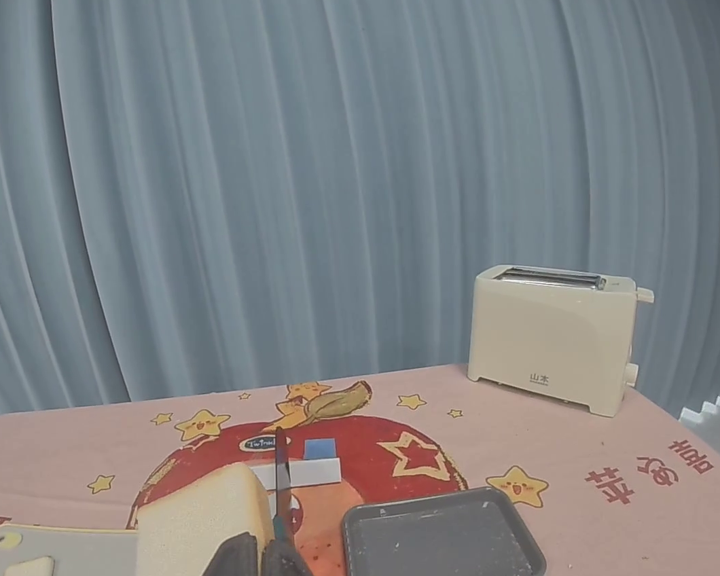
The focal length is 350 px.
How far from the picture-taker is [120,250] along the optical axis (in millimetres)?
903

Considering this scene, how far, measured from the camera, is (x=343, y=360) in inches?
43.46

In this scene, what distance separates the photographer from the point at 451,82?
1.04m

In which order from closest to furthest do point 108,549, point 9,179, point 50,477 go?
point 108,549 < point 50,477 < point 9,179

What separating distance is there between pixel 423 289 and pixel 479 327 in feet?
1.95

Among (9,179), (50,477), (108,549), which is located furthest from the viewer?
(9,179)

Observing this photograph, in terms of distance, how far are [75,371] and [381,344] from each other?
1055mm

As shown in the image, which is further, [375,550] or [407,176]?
[407,176]

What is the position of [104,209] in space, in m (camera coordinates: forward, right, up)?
(0.865, -0.723, 0.266)

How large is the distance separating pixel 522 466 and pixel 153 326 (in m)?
1.02

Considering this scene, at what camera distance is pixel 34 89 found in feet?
2.41

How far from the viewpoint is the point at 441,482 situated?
0.33 metres

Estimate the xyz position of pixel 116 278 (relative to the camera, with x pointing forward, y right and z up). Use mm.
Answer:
(901, -716, 58)

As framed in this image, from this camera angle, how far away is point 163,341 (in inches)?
38.25

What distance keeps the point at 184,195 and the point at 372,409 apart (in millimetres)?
832

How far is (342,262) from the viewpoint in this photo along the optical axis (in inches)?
41.37

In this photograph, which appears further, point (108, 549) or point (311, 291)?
point (311, 291)

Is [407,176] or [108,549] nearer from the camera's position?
[108,549]

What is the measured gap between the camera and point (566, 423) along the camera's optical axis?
42.2cm

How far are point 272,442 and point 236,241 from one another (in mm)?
701

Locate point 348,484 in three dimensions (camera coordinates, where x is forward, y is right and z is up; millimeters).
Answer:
(334, -5, -202)

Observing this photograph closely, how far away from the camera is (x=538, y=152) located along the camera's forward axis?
1101mm

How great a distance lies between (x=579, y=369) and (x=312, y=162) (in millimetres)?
812
